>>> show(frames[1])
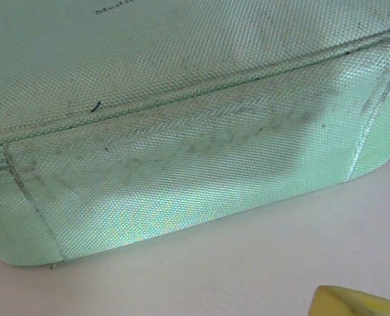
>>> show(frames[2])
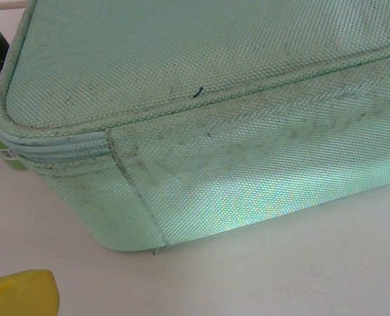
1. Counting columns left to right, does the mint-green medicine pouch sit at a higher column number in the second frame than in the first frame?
yes
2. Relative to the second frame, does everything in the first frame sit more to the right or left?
left
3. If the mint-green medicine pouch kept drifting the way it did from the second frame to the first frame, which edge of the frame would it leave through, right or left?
left
